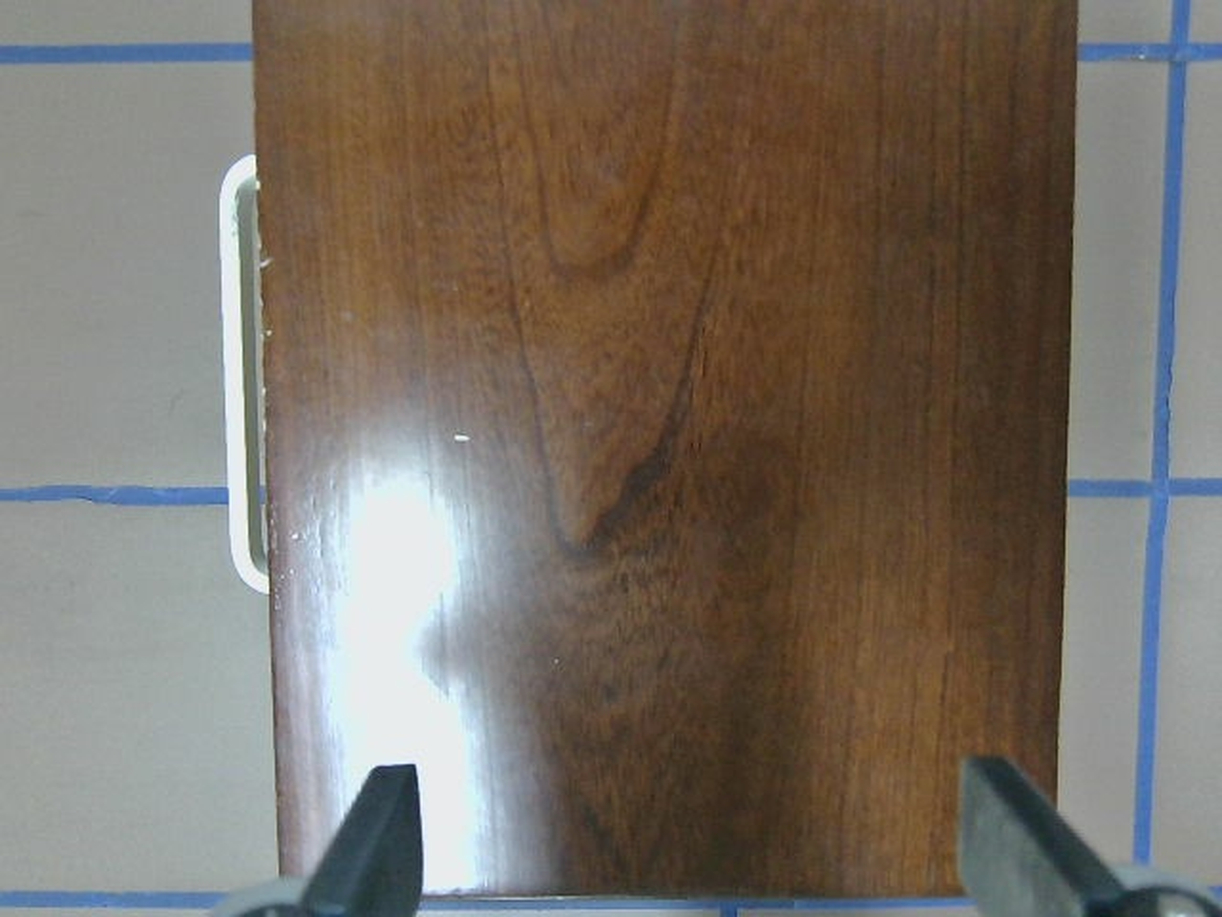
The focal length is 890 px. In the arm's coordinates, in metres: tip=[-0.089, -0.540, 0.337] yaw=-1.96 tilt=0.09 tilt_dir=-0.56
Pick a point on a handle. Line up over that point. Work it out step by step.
Handle: at (239, 190)
Spot straight below the gripper: (652, 630)
Error right in the picture ≈ -0.162 m
Error up in the picture ≈ 0.168 m
Picture right, in the arm's axes = (cos(yaw), sin(yaw)) = (cos(-1.96), sin(-1.96)) = (-0.379, -0.925)
Picture up, in the arm's axes = (-sin(yaw), cos(yaw)) = (0.925, -0.379)
Move = error right * picture right + error up * picture up = -0.162 * (-0.379, -0.925) + 0.168 * (0.925, -0.379) = (0.217, 0.086) m
Goal = tip + move = (-0.089, -0.540) + (0.217, 0.086) = (0.128, -0.454) m
Distance to move = sqrt(0.217^2 + 0.086^2) = 0.233 m
Lined up to begin with (within 0.02 m)? 0.233 >= 0.02, so no
